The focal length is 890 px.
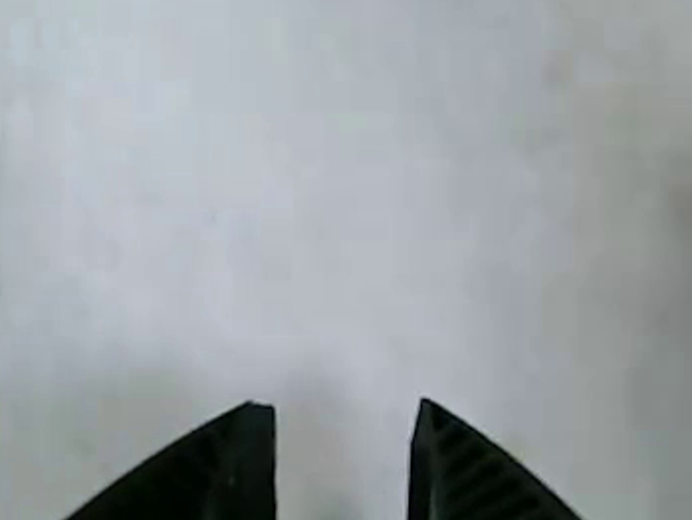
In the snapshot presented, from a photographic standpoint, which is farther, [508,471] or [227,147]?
[227,147]

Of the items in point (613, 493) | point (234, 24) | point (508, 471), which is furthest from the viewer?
point (234, 24)

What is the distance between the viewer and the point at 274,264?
0.160m

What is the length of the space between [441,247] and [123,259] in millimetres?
59

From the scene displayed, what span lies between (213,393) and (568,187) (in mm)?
71

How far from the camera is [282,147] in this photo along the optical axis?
0.545 ft

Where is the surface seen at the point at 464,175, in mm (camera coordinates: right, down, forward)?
(21, -15, 160)

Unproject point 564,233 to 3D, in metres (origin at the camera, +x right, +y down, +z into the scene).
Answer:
(0.037, -0.004, 0.154)

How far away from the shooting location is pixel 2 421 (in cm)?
16.1

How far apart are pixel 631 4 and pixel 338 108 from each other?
0.055 meters

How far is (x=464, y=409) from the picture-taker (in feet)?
0.489

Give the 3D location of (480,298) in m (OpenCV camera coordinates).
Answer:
(0.023, 0.007, 0.153)

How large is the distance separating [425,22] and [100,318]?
81mm

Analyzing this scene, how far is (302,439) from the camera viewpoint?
152 mm

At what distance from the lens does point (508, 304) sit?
15.2cm

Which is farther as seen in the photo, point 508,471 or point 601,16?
point 601,16

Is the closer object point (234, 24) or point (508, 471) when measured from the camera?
point (508, 471)

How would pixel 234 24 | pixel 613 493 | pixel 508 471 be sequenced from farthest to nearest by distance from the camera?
1. pixel 234 24
2. pixel 613 493
3. pixel 508 471

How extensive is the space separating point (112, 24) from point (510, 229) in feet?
0.290

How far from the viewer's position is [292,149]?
166 millimetres

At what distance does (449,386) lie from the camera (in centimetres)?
15.0

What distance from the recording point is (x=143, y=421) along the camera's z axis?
6.17 inches

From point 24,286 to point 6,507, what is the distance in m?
0.040
